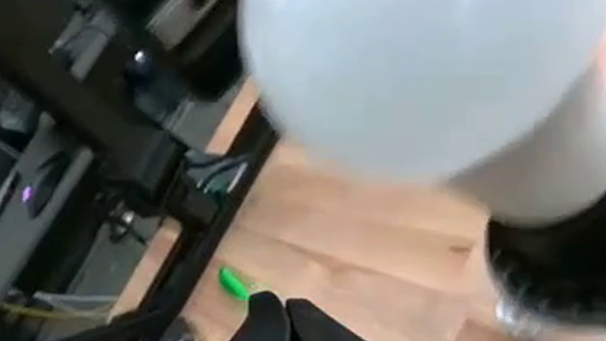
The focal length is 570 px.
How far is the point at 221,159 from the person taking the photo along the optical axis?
0.735 m

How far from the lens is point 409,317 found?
0.421 m

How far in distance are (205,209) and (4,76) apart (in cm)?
28.5

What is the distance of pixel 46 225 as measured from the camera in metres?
0.889

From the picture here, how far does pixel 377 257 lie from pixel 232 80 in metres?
0.327

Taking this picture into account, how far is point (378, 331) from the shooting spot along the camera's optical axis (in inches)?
17.06

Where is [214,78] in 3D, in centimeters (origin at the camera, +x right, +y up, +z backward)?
(-2.7, 2.7, -17.5)

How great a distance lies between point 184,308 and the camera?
2.145ft

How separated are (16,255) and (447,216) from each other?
0.750 metres

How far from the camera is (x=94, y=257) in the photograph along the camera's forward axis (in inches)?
123.45

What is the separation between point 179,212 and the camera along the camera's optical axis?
66.6cm

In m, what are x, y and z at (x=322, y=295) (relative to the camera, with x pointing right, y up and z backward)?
(0.016, -0.110, -0.498)

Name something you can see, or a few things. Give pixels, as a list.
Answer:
- bulb [435, 29]

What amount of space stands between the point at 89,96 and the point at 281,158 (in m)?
0.235

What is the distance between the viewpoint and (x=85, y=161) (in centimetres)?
91.2

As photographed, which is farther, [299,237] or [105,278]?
[105,278]

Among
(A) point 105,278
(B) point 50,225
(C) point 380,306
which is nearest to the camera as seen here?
(C) point 380,306
